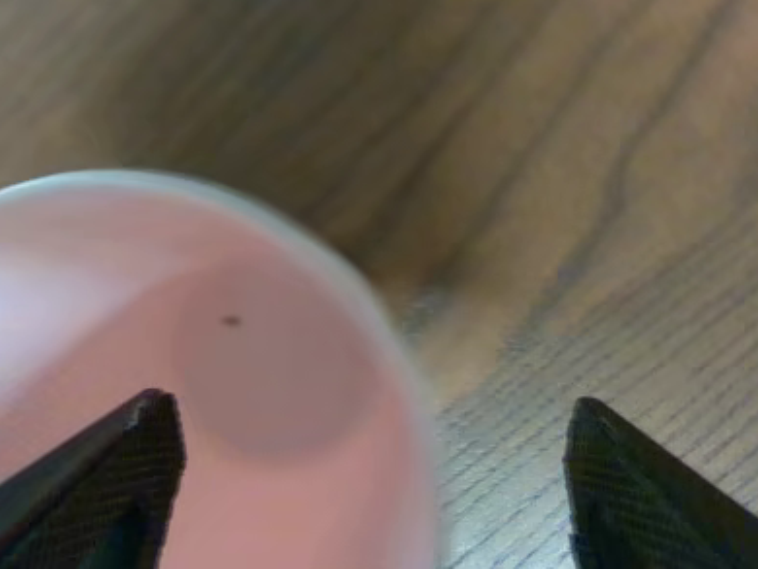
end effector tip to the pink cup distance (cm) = 6.6
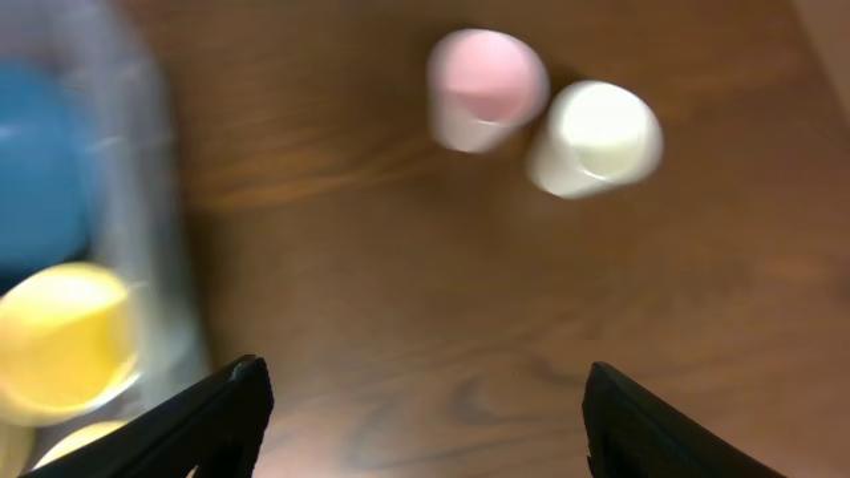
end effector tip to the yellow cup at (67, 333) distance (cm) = 24.1
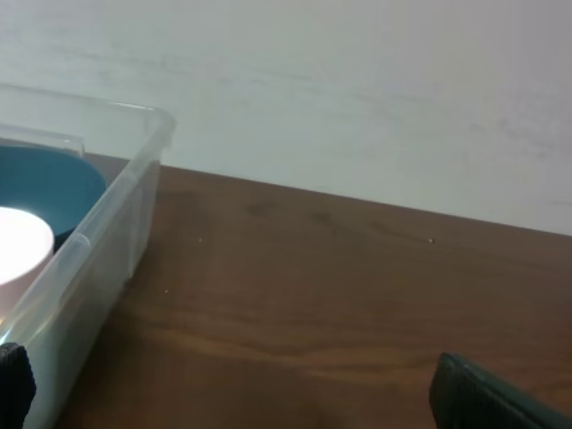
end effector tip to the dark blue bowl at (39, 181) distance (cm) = 32.6
